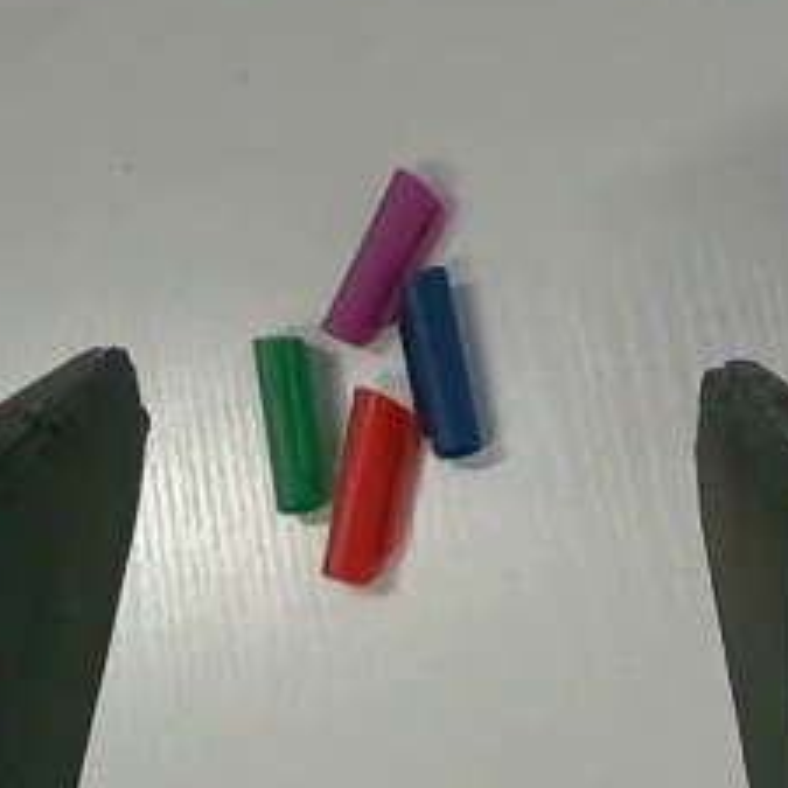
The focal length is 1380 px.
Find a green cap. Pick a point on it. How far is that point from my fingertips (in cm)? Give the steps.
Where the fingertips would meet: pixel (442, 377), depth ≈ 14.9 cm
Green cap: pixel (285, 362), depth ≈ 31.1 cm
Forward = object depth − fingertip depth = 31.1 − 14.9 = 16.2 cm
Right of the fingertips ≈ -3.9 cm
Down from the fingertips ≈ 1.5 cm
Distance = √(forward² + right² + down²) = √(16.2² + (-3.9)² + 1.5²) = 16.7 cm
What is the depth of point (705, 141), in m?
0.311
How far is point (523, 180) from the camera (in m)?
0.321
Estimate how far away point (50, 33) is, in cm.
38.1
